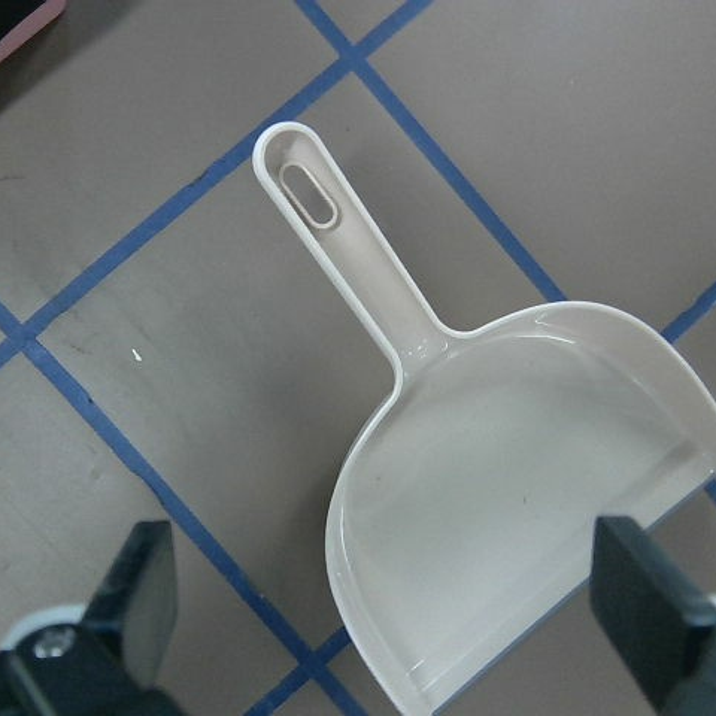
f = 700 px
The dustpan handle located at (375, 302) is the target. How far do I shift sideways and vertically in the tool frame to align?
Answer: right 0.005 m, up 0.028 m
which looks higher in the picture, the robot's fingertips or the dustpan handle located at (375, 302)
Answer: the dustpan handle located at (375, 302)
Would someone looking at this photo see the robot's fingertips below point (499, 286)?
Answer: yes
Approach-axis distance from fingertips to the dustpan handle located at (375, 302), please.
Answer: ~0.183 m
